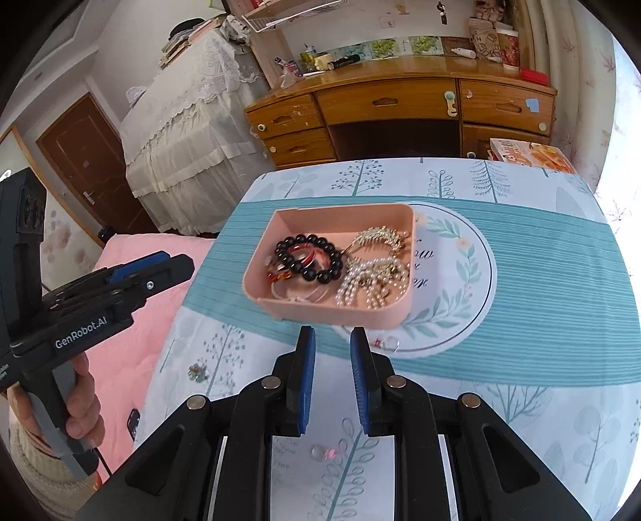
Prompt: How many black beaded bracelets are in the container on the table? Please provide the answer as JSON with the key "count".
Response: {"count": 1}

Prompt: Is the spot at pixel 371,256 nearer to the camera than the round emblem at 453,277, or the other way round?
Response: the round emblem at 453,277

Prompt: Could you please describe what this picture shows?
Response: A gripper's two black jaws with blue inner pads point towards a pink tray of beaded jewellery on a cloth-covered table, with a wooden desk and a bed in the background.

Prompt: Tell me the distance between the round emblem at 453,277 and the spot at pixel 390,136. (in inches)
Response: about 37.1 inches

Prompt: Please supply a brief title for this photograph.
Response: Jewellery Tray Before a Gripper

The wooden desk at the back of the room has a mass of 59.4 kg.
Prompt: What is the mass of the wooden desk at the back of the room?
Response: The wooden desk has a mass of 59.4 kg.

